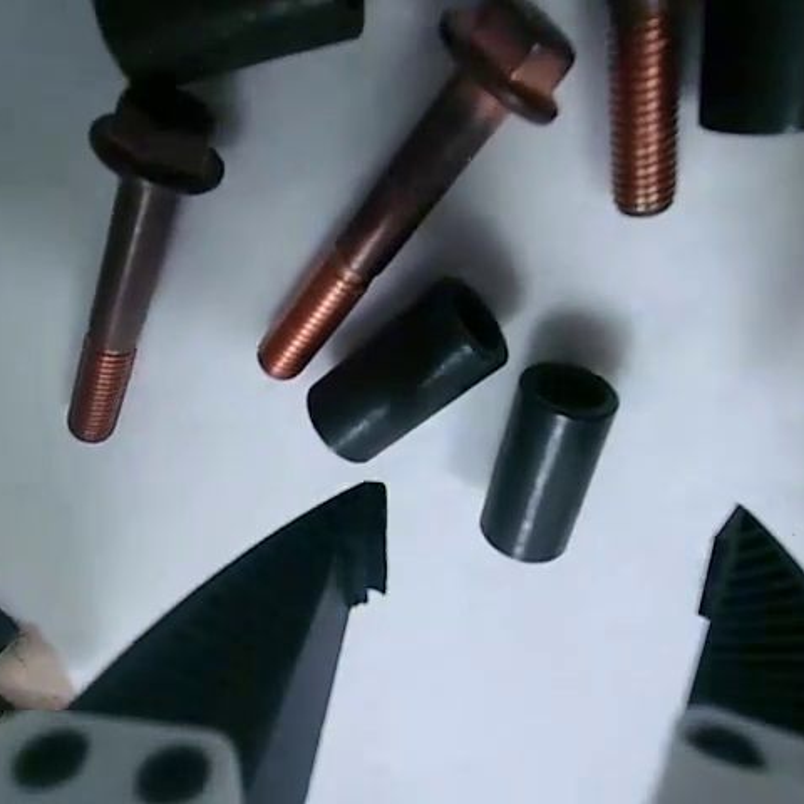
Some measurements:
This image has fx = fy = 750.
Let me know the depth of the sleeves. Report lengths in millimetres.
It's 127 millimetres away.
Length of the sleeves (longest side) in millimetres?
About 38 millimetres.
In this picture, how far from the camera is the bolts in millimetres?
That's 116 millimetres.
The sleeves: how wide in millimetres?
The sleeves: about 17 millimetres.
